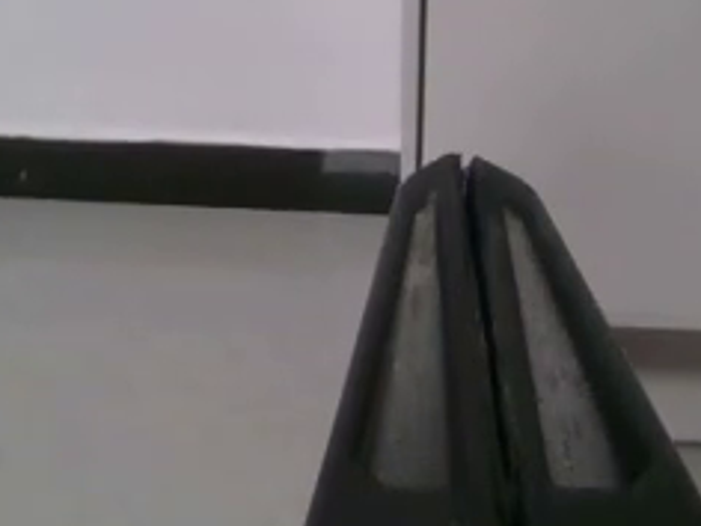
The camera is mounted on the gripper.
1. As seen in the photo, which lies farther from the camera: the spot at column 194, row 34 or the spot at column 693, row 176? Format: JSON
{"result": "spot at column 194, row 34"}
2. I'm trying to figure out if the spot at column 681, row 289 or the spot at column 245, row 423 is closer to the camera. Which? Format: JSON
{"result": "spot at column 681, row 289"}
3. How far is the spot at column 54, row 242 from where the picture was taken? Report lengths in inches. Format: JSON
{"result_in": 38.3}
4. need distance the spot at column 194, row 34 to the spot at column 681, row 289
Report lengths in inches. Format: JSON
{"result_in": 19.4}
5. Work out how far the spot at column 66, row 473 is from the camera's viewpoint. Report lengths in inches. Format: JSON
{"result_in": 31.3}
